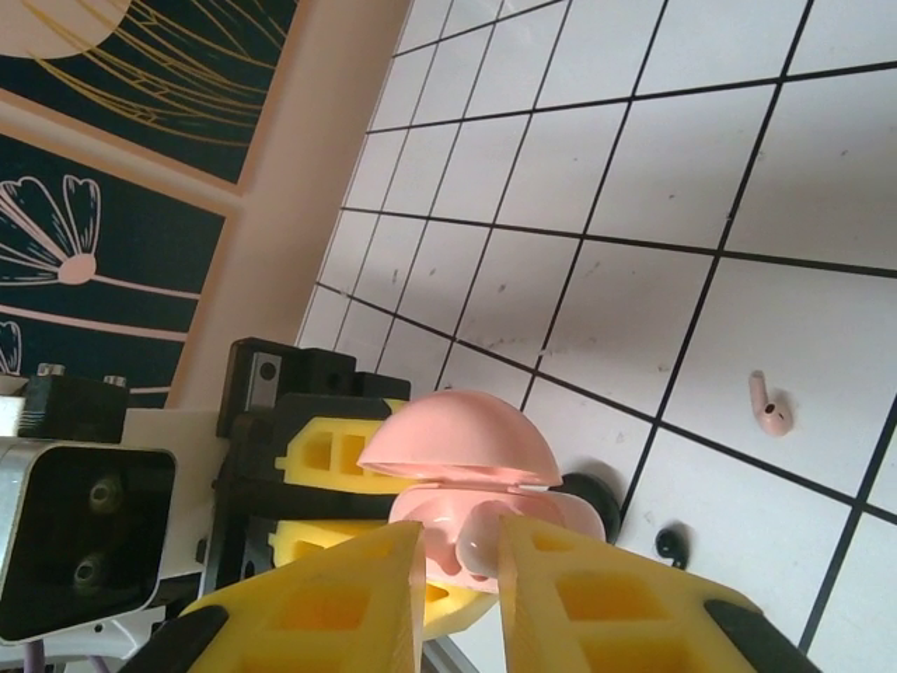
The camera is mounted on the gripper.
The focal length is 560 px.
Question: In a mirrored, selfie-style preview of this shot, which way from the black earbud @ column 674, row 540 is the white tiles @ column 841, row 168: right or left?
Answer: left

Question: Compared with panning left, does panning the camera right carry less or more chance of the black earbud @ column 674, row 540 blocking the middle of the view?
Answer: more

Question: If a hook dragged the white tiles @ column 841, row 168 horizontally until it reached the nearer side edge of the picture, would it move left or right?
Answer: right

